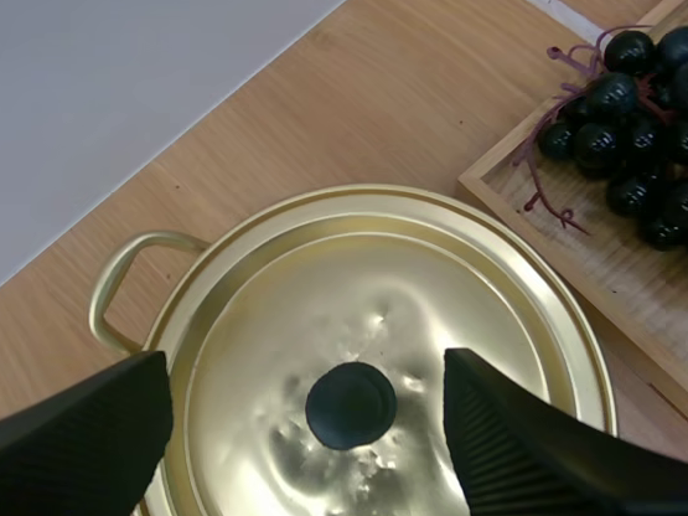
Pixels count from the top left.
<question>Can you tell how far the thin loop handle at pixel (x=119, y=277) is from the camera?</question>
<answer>0.184 metres</answer>
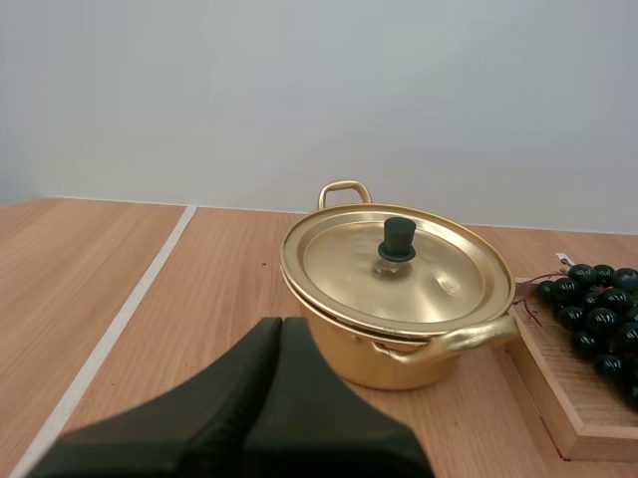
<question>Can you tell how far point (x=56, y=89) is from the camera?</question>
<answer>0.417 metres</answer>
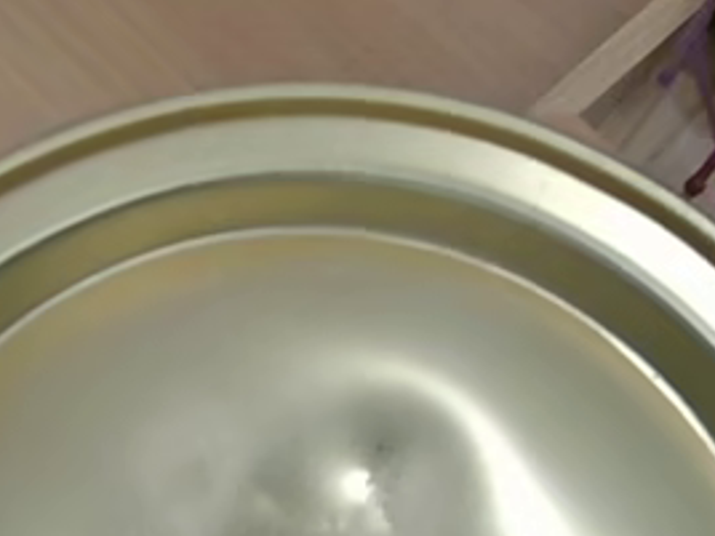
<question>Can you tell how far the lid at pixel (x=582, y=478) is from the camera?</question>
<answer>0.139 metres</answer>
